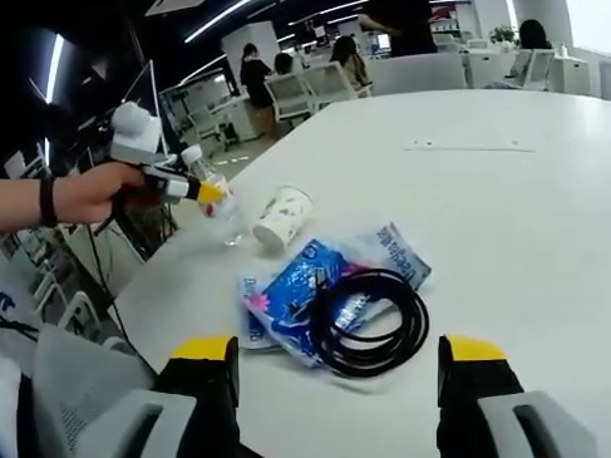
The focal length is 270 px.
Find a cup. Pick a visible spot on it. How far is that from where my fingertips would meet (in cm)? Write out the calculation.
Where the fingertips would meet: pixel (353, 328), depth: about 12.8 cm
Cup: pixel (289, 208), depth: about 37.5 cm
Ahead = object depth - fingertip depth = 37.5 - 12.8 = 24.7 cm
Right of the fingertips: about -7.1 cm
Down from the fingertips: about -7.2 cm
Total distance = sqrt(ahead^2 + right^2 + down^2) = sqrt(24.7^2 + (-7.1)^2 + (-7.2)^2) = 26.7 cm
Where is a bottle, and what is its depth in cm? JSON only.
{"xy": [225, 212], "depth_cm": 38.9}
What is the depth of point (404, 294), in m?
0.248
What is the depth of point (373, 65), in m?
1.102
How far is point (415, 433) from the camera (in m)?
0.149
